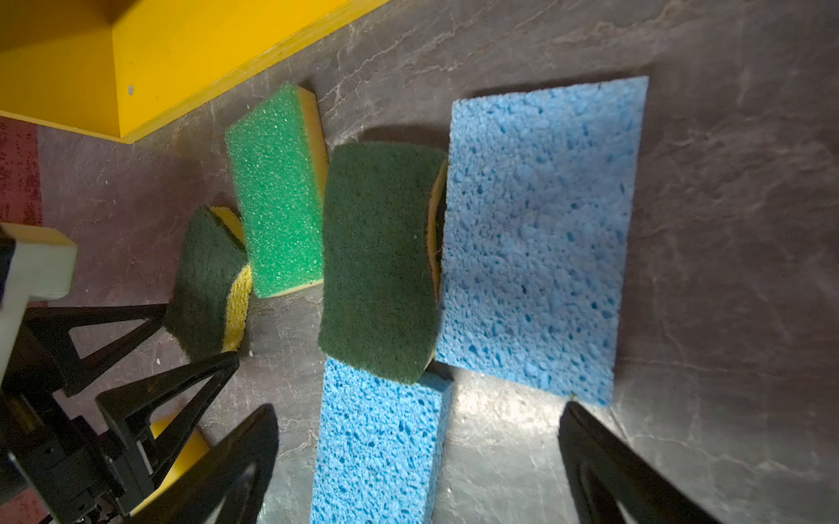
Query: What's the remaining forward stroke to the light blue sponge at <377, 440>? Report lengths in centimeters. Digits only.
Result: 4.2
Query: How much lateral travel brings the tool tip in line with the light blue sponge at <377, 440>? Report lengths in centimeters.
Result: 1.9 left
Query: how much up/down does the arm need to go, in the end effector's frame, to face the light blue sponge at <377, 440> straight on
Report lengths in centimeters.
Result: 7.3 down
